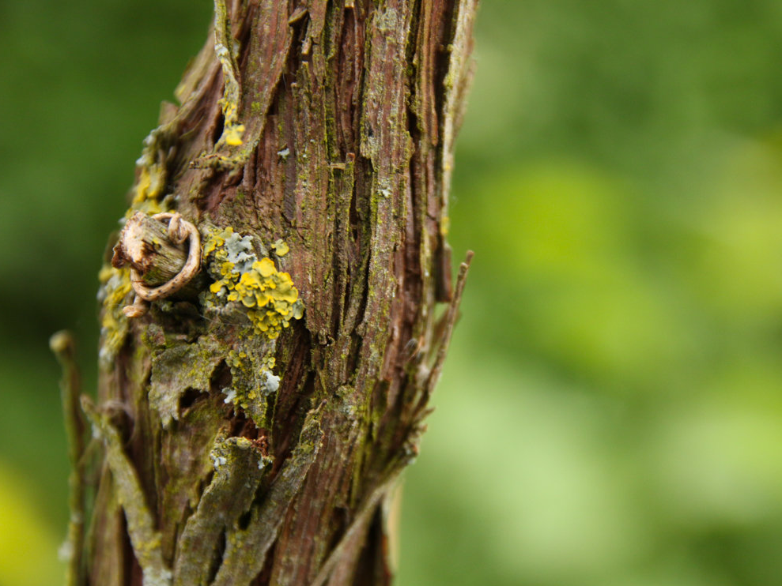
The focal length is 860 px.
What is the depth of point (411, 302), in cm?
15.7
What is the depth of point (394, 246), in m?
0.149
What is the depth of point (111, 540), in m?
0.163
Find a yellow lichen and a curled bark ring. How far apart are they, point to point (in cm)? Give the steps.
Yellow lichen: at (252, 281), depth ≈ 13.7 cm
Curled bark ring: at (181, 278), depth ≈ 13.7 cm
Difference in the image plane ≈ 1.1 cm
Depth difference = 13.7 − 13.7 = 0.0 cm
Total distance = √(difference in the image plane² + depth difference²) = √(1.1² + 0.0²) = 1.1 cm
